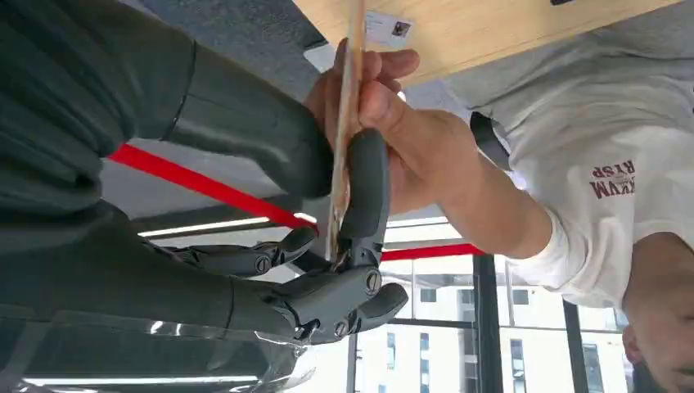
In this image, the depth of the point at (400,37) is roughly 52.3 cm.
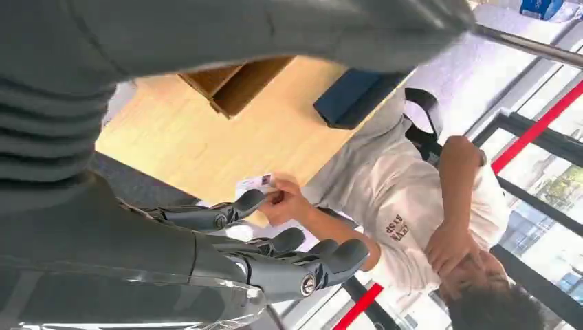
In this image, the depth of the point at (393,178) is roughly 89.4 cm.
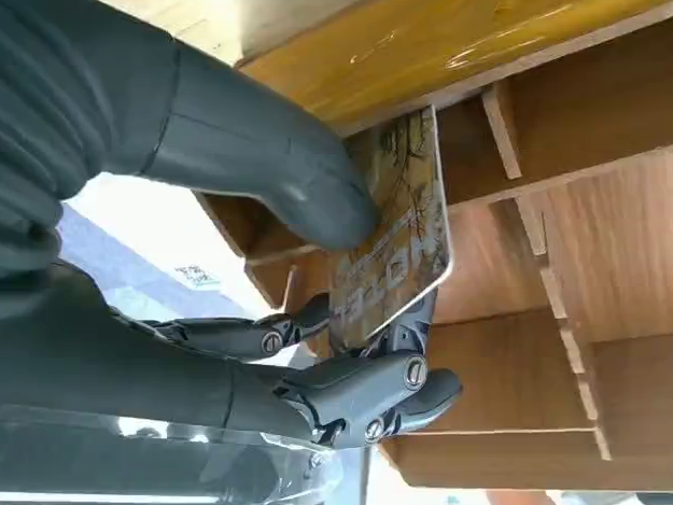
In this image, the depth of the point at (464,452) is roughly 22.2 cm.
